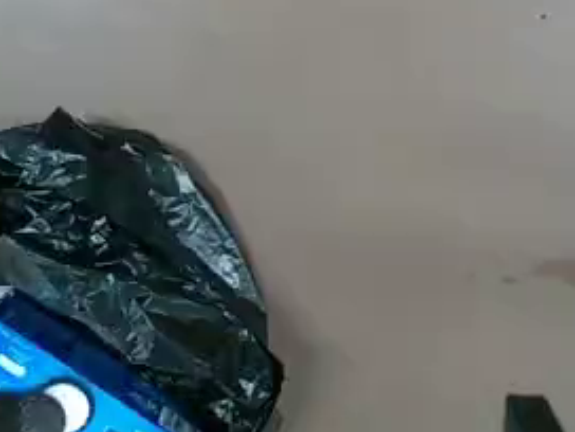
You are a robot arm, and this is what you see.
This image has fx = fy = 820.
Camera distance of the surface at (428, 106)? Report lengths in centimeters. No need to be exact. 58 centimeters.
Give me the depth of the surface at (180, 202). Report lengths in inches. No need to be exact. 22 inches.
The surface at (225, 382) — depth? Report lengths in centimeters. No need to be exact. 52 centimeters.
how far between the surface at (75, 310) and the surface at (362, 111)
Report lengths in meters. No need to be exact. 0.24 meters.
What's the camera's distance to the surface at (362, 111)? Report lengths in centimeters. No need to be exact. 58 centimeters.
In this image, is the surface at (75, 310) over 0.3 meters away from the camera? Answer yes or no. Yes.
